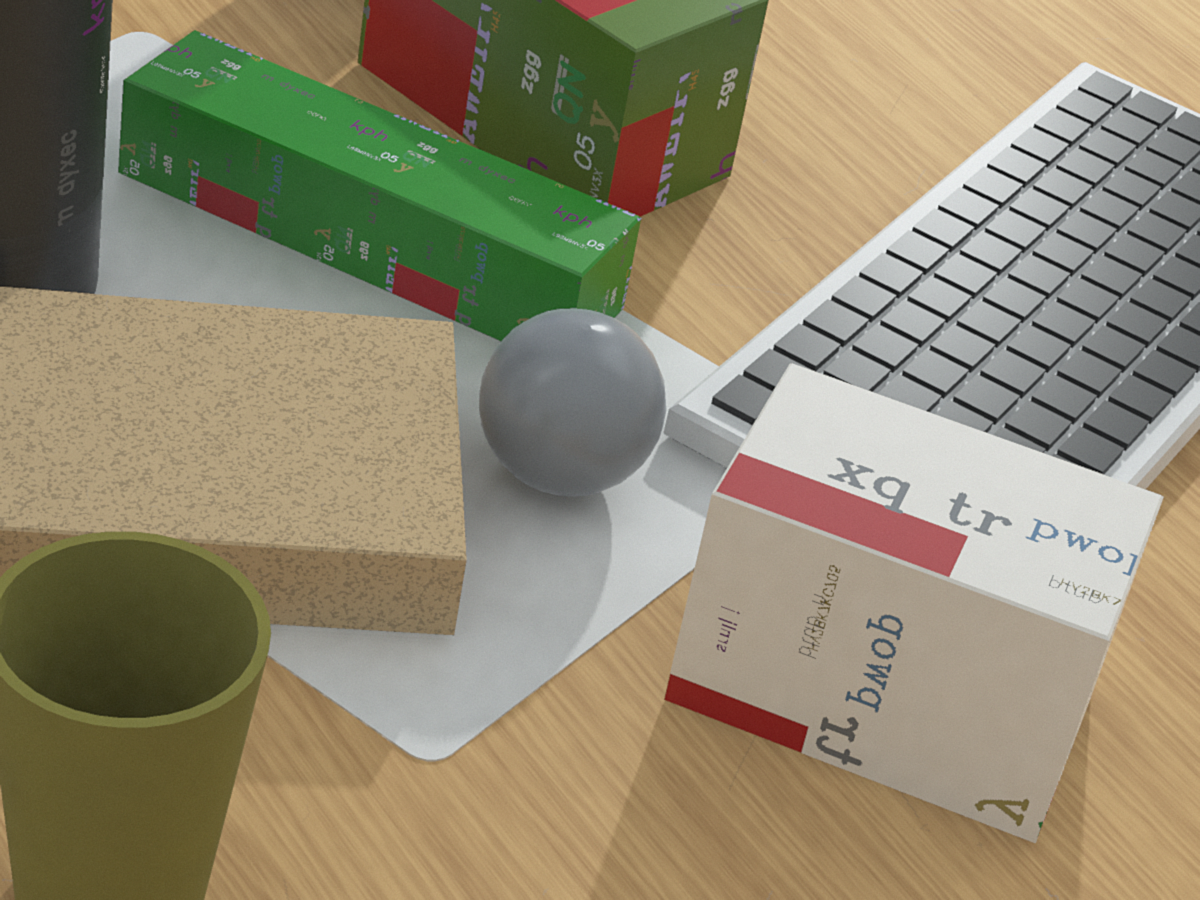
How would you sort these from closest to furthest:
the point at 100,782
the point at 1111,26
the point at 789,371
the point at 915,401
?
the point at 100,782
the point at 789,371
the point at 915,401
the point at 1111,26

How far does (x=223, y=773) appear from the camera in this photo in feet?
2.182

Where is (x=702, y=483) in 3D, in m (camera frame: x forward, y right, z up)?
(0.879, 0.032, -0.010)

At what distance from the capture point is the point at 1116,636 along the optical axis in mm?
854

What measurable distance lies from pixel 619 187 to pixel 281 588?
239mm

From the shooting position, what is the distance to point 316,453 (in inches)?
32.07

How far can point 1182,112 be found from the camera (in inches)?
42.33

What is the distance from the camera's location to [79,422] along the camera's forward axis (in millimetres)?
809

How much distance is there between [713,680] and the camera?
2.592 feet

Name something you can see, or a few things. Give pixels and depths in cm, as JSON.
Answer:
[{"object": "ball", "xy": [572, 402], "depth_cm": 82.6}]

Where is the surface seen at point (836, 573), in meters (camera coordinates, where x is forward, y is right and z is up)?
(0.753, 0.063, -0.033)

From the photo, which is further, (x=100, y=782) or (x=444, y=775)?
(x=444, y=775)

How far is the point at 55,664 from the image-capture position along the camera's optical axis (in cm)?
69.0

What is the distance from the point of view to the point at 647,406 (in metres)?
0.837

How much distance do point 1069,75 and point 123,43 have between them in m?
0.358

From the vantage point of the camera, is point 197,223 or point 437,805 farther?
point 197,223

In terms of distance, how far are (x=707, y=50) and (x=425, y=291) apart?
13.2 centimetres

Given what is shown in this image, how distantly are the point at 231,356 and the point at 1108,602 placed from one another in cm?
27.2
